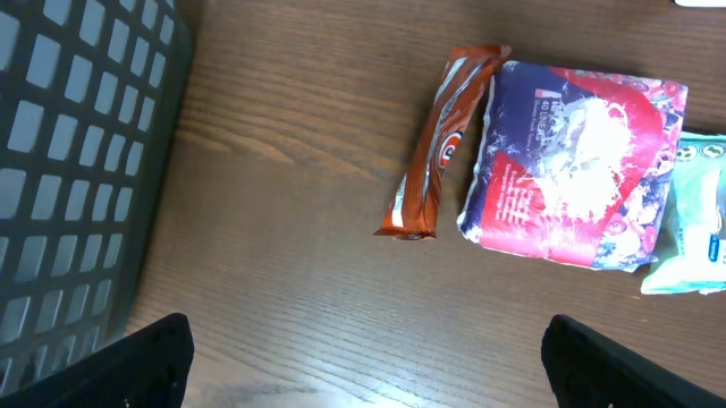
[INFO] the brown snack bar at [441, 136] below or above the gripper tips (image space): above
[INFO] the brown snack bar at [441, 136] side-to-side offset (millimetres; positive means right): +58
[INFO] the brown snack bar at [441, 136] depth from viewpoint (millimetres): 285
